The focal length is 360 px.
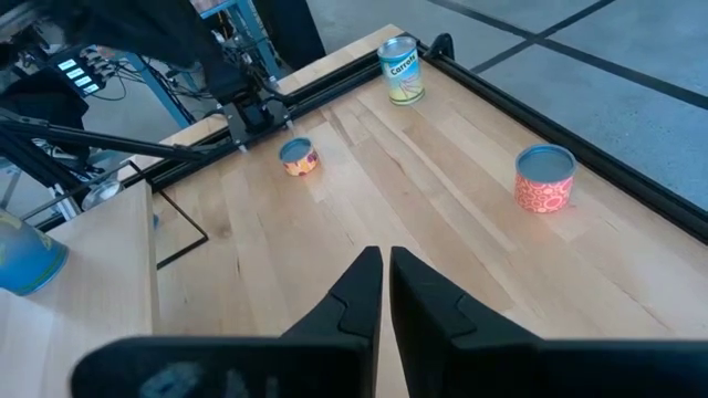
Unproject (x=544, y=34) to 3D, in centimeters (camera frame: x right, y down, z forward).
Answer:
(119.7, -100.7, 219.1)

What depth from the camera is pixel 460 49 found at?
2362mm

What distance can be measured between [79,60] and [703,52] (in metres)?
3.062

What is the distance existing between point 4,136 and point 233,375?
2.456 feet

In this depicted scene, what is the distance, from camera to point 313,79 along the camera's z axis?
32.65 inches

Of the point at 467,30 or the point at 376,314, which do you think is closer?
the point at 376,314

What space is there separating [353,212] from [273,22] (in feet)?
7.931

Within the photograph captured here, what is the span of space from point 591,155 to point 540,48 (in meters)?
2.031

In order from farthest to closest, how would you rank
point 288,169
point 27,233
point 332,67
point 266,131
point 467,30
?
point 467,30 → point 332,67 → point 266,131 → point 288,169 → point 27,233

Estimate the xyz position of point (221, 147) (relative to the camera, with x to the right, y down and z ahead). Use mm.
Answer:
(-268, -100, 725)

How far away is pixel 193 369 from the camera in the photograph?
3.4 centimetres

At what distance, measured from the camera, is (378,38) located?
0.864m

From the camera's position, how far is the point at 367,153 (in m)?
0.611

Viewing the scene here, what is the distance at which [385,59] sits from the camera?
608 millimetres

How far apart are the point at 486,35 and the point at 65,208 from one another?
2.505 meters

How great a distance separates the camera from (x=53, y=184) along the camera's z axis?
617 millimetres

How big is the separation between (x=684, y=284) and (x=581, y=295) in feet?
0.301

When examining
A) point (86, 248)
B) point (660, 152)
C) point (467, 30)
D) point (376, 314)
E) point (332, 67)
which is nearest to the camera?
point (376, 314)

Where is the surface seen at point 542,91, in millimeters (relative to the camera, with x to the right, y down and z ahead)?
(999, -554, 1855)

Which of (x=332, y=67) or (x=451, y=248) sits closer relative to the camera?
(x=451, y=248)

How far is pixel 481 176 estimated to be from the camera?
50.5cm

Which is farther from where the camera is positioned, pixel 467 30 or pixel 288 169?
pixel 467 30

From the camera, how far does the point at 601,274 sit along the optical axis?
1.227ft
